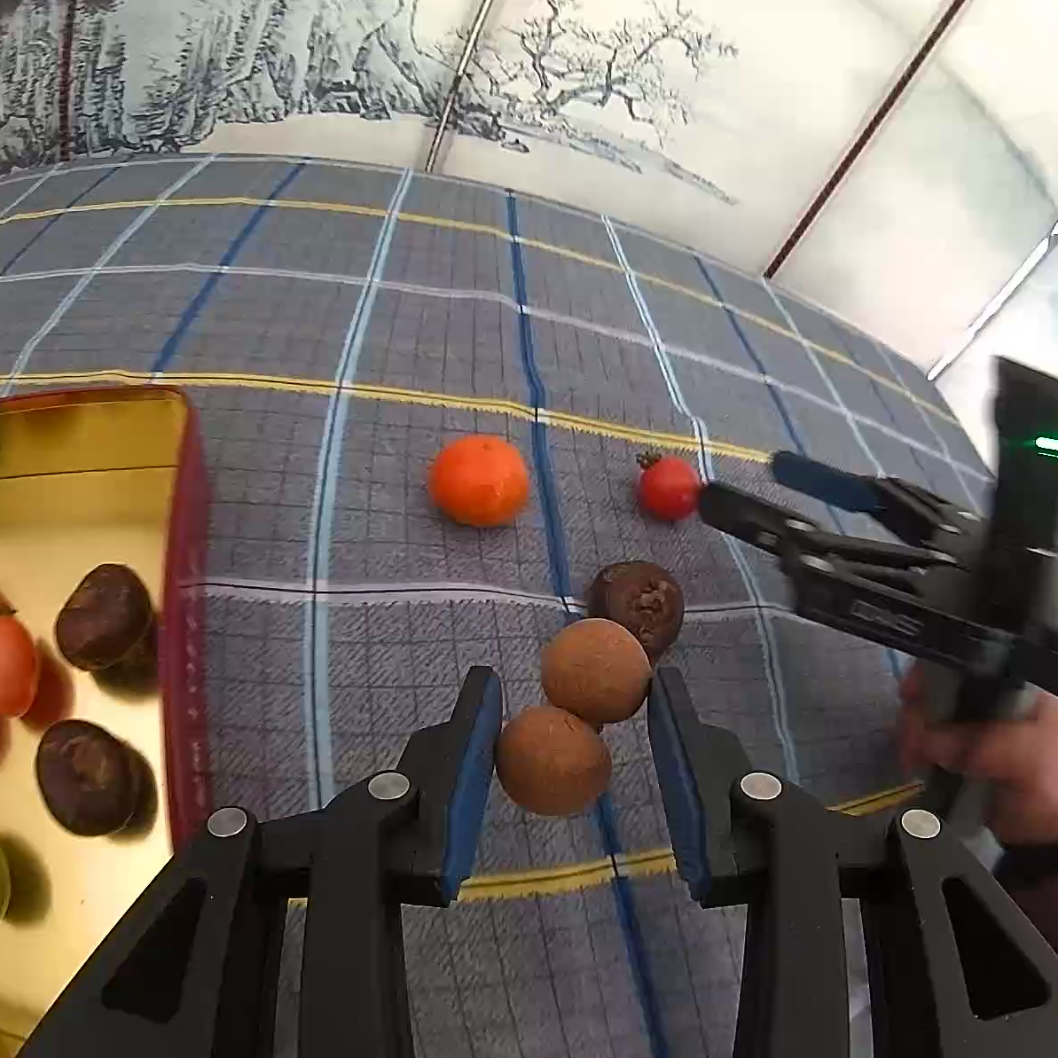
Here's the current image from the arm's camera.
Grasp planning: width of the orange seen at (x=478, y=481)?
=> 1.6 inches.
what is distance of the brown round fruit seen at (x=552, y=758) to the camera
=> 4.1 inches.
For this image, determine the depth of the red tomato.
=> 10.4 inches.
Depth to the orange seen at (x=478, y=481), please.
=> 8.3 inches.
